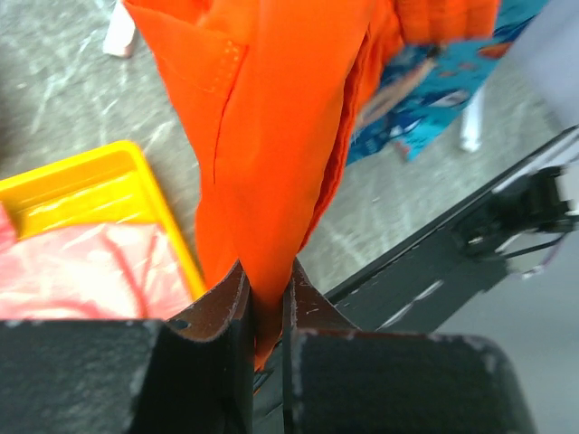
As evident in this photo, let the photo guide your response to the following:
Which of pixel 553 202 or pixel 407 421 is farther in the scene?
pixel 553 202

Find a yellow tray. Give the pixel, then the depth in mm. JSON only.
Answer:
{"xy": [90, 181], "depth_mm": 426}

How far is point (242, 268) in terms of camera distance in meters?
0.121

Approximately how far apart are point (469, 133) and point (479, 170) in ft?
0.220

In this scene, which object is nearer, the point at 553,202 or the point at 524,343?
the point at 553,202

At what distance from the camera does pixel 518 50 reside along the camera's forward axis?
2.272 feet

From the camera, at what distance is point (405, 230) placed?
541mm

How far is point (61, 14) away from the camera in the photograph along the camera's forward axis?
47.9cm

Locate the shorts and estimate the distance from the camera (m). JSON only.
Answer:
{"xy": [280, 136], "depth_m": 0.092}

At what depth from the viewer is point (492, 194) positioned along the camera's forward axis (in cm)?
59.2

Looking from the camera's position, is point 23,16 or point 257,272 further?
point 23,16

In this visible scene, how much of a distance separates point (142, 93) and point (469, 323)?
578 millimetres

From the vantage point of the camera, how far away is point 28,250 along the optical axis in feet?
1.265

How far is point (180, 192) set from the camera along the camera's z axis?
46.7 cm

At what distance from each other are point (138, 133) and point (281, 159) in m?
0.436

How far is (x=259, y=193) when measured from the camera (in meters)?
0.100

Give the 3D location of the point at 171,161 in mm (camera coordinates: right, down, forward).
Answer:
(-156, -78, 473)

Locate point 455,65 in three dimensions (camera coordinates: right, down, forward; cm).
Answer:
(19.6, -18.0, 41.0)

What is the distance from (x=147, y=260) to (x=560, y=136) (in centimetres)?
76.9

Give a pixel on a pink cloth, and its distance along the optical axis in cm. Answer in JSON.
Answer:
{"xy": [81, 271], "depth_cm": 39.7}
